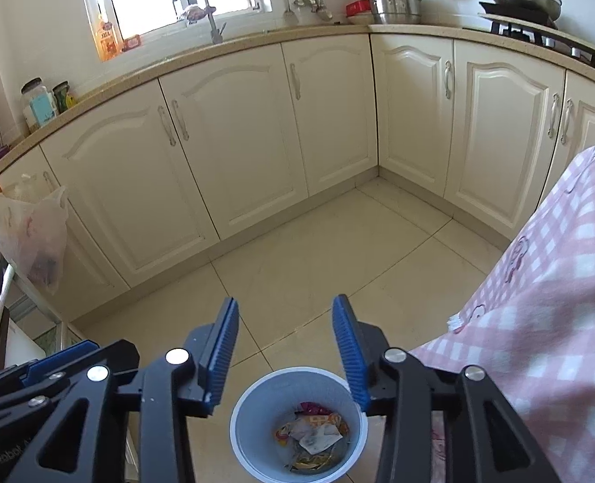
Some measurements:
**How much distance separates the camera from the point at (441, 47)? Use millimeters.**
675 mm.

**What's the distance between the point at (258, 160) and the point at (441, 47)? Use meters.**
0.793 m.

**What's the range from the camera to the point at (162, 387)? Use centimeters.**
6.1 cm.

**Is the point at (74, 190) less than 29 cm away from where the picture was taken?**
No.

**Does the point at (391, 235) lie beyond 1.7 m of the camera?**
No.

